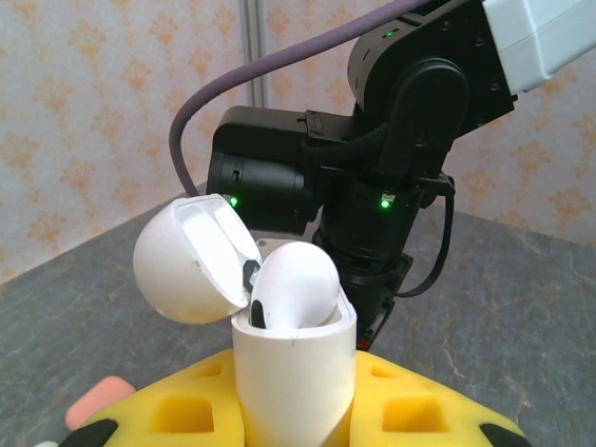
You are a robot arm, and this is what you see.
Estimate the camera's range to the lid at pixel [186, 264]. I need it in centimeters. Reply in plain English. Relative to the camera, the lid at pixel [186, 264] sits at a depth of 5.8 centimeters.
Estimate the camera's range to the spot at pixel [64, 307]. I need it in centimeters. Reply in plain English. Relative to the camera, the spot at pixel [64, 307] sits at a depth of 52.3 centimeters.
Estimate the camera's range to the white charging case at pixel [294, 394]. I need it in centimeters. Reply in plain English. Relative to the camera, the white charging case at pixel [294, 394] sits at a depth of 6.1 centimeters.
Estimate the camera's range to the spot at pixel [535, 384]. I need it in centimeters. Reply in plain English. Relative to the camera, the spot at pixel [535, 384] sits at a depth of 41.4 centimeters.
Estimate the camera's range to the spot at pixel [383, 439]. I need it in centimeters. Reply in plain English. Relative to the camera, the spot at pixel [383, 439] sits at a depth of 5.7 centimeters.
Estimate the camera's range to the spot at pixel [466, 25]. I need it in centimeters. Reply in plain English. Relative to the camera, the spot at pixel [466, 25] sits at a depth of 17.7 centimeters.
